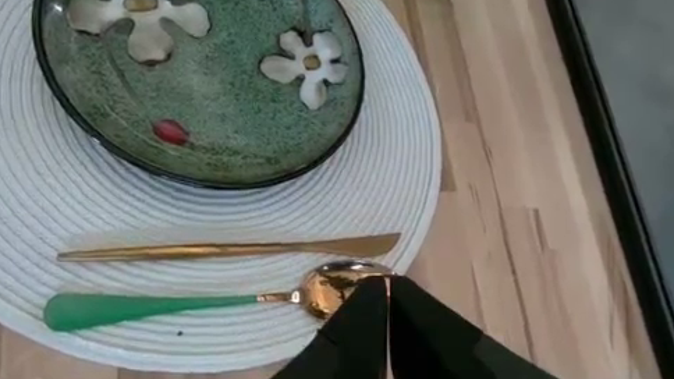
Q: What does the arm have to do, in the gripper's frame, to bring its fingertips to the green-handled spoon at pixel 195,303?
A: left by 10.2 cm; down by 8.6 cm; forward by 14.0 cm
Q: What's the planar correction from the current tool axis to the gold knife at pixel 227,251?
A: left by 8.7 cm; down by 6.2 cm
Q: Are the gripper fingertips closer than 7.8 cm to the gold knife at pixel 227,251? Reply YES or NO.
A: NO
